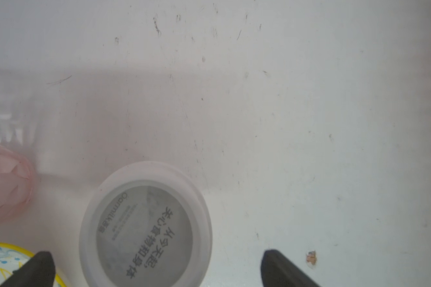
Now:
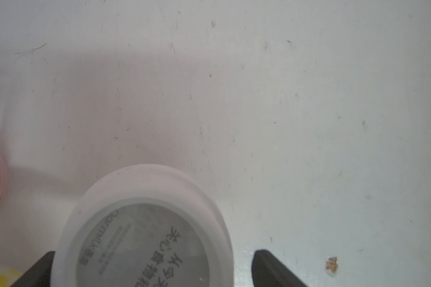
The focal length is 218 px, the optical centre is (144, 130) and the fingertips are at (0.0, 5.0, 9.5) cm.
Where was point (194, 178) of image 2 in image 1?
[187, 175]
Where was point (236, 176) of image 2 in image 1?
[225, 180]
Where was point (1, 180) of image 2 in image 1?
[31, 184]
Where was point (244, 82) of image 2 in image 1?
[230, 103]
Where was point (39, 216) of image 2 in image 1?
[61, 215]
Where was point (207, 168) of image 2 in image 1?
[201, 173]
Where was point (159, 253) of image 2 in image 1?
[157, 227]
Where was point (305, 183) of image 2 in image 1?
[283, 186]
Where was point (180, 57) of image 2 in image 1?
[177, 84]
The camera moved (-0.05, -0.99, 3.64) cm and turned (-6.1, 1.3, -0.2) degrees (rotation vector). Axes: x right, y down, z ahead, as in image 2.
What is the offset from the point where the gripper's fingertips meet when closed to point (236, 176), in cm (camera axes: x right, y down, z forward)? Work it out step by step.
In image 1: (225, 180)
Lens distortion: small
Corrected for the turn = (225, 180) rotated by (6.1, -1.3, 0.2) degrees = (218, 156)
Disparity in y = 156 - 176 = -20 px
Pixels from centre = 156 - 130 = 26 px
Depth = (focal length · move down - pixels from centre · move ahead) / disparity = (218 · (-0.99) - 26 · 3.64) / (-20) = (-215.82 - 94.64) / (-20) = -310.46 / (-20) = 15.5 cm
Right of the camera ≈ 6.5 cm
Down from the camera ≈ 3.0 cm
Offset = (right, down, depth) - fingertips = (6.5, 3.0, 15.5) - (0.0, 5.0, 9.5) = (6.5, -2.0, 6.0) cm
Would closing now pinch that exact spot? no
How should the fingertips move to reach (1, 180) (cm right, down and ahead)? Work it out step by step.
In image 1: (31, 184)
Lens distortion: small
Corrected for the turn = (31, 184) rotated by (6.1, -1.3, 0.2) degrees = (27, 160)
Disparity in x = 27 - 1 = 26 px
Pixels from centre = 27 - 144 = -117 px
Depth = (focal length · move right - pixels from centre · move ahead) / disparity = (218 · (-0.05) - (-117) · 3.64) / 26 = (-10.9 - (-425.88)) / 26 = 414.98 / 26 = 16.0 cm
Right of the camera ≈ -10.6 cm
Down from the camera ≈ 3.4 cm
Offset = (right, down, depth) - fingertips = (-10.6, 3.4, 16.0) - (0.0, 5.0, 9.5) = (-10.6, -1.6, 6.5) cm
Would closing now pinch that exact spot? no
